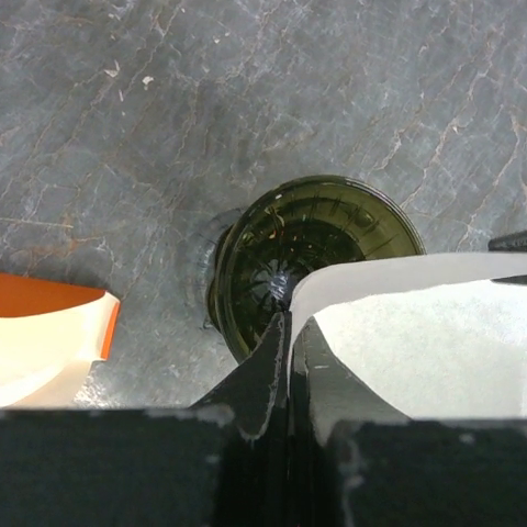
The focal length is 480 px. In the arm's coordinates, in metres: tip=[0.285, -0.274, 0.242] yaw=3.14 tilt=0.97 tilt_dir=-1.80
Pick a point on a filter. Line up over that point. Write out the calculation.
Filter: at (475, 346)
Where the gripper would land: (246, 313)
Offset right in the image ≈ 0.052 m
Offset up in the image ≈ -0.006 m
Image right, in the arm's axes = (cos(yaw), sin(yaw)) = (cos(3.14), sin(3.14)) = (-1.000, 0.002)
Image up, in the arm's axes = (-sin(yaw), cos(yaw)) = (-0.002, -1.000)
Move = offset right × image right + offset up × image up = 0.052 × (-1.000, 0.002) + (-0.006) × (-0.002, -1.000) = (-0.052, 0.006) m
New position = tip + move = (0.285, -0.274) + (-0.052, 0.006) = (0.233, -0.268) m
Distance to move = √((-0.052)² + 0.006²) = 0.052 m
Lined up before moving (within 0.02 m)? 0.052 ≥ 0.02, so no
